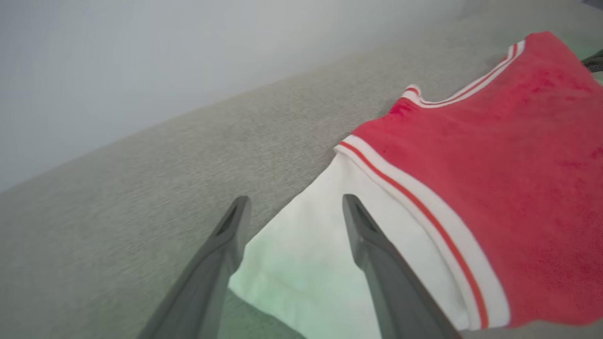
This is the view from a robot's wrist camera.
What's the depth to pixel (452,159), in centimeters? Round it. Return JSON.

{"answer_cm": 18}

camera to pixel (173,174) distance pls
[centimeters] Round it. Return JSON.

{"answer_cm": 21}

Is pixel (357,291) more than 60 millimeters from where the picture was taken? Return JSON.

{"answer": true}

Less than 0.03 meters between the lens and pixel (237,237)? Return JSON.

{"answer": false}

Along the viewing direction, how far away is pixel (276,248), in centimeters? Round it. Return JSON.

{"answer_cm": 16}

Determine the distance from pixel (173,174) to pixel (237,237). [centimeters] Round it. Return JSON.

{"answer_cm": 16}

